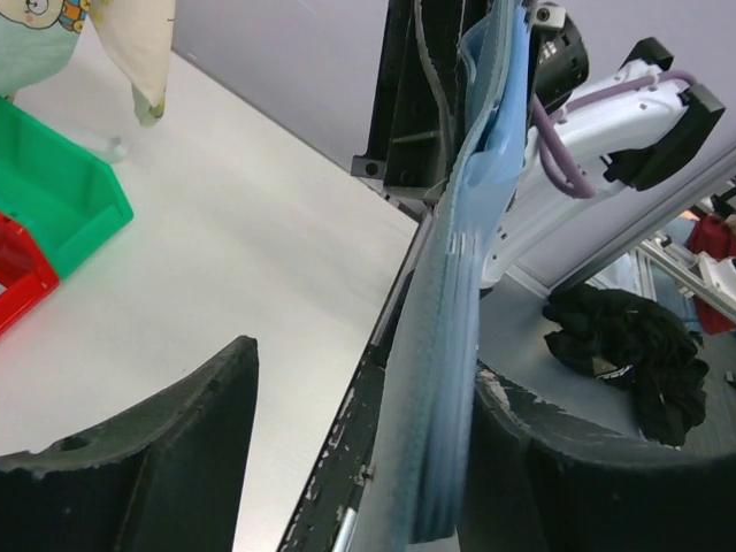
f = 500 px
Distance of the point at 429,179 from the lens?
The depth is 21.5 cm.
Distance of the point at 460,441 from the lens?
The depth is 9.3 cm.
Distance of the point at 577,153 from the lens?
The depth is 40.9 cm.
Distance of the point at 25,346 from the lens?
The depth is 45.3 cm.
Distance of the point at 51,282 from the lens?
The depth is 47.2 cm.
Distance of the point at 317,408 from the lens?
The depth is 57.6 cm.
